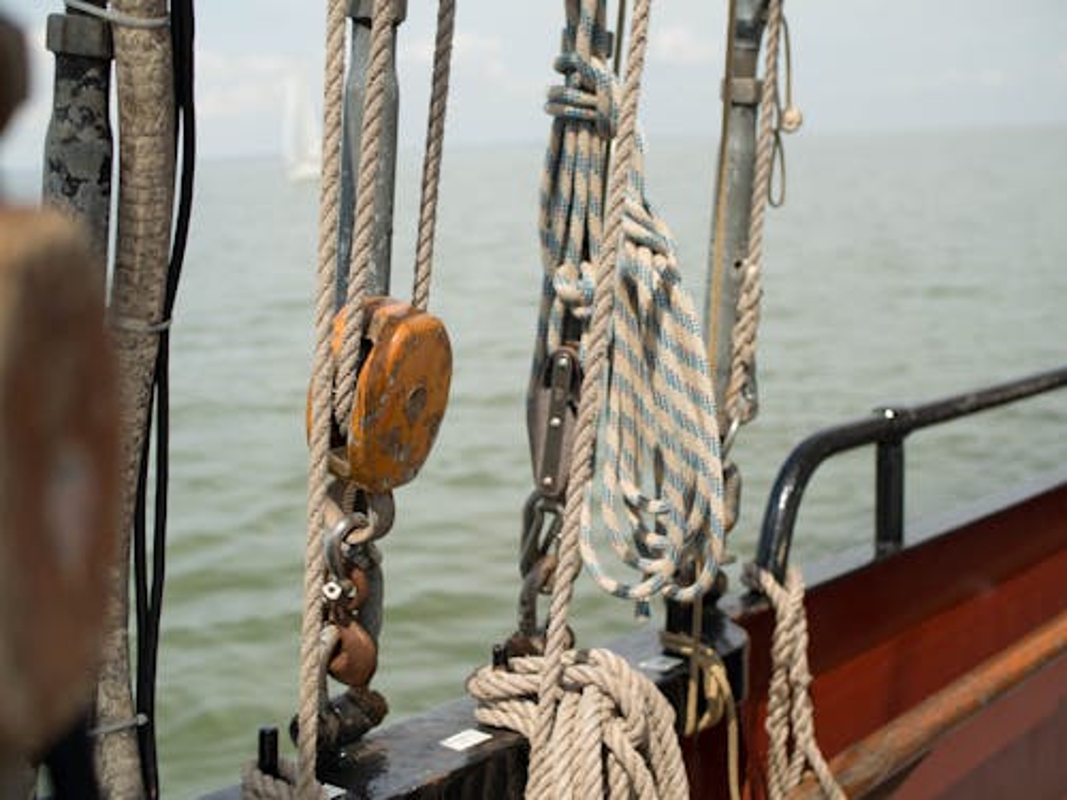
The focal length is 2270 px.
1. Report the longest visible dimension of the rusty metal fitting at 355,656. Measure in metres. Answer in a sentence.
At full length, the rusty metal fitting at 355,656 measures close to 0.06 m.
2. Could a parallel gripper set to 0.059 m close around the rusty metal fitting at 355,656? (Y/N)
Y
